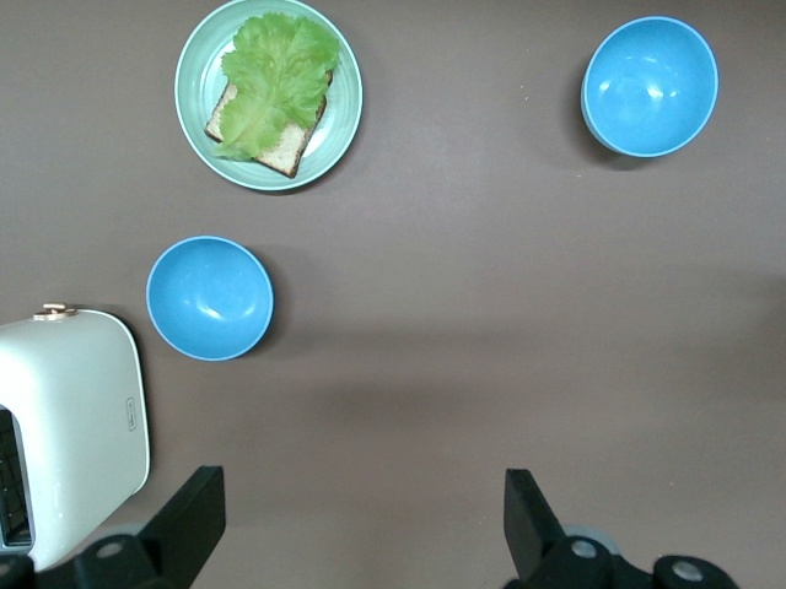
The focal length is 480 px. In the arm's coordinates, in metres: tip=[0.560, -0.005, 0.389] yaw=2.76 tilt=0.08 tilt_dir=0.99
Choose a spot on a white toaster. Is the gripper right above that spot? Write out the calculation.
White toaster: at (75, 448)
Spot straight below the gripper: (393, 297)
Gap right in the picture ≈ -0.300 m
Gap up in the picture ≈ -0.116 m
Picture right, in the arm's axes = (cos(yaw), sin(yaw)) = (cos(2.76), sin(2.76)) = (-0.928, 0.372)
Picture up, in the arm's axes = (-sin(yaw), cos(yaw)) = (-0.372, -0.928)
Move = gap right × picture right + gap up × picture up = -0.300 × (-0.928, 0.372) + (-0.116) × (-0.372, -0.928) = (0.322, -0.004) m
Target = tip + move = (0.560, -0.005) + (0.322, -0.004) = (0.882, -0.009) m
Length of the move = √(0.322² + (-0.004)²) = 0.322 m
Lined up (within 0.02 m)? 0.322 ≥ 0.02, so no
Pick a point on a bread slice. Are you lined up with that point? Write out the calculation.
Bread slice: at (283, 158)
Spot straight below the gripper: (393, 297)
Gap right in the picture ≈ -0.116 m
Gap up in the picture ≈ 0.157 m
Picture right, in the arm's axes = (cos(yaw), sin(yaw)) = (cos(2.76), sin(2.76)) = (-0.928, 0.372)
Picture up, in the arm's axes = (-sin(yaw), cos(yaw)) = (-0.372, -0.928)
Move = gap right × picture right + gap up × picture up = -0.116 × (-0.928, 0.372) + 0.157 × (-0.372, -0.928) = (0.049, -0.189) m
Target = tip + move = (0.560, -0.005) + (0.049, -0.189) = (0.609, -0.194) m
Length of the move = √(0.049² + (-0.189)²) = 0.195 m
Lined up (within 0.02 m)? 0.195 ≥ 0.02, so no
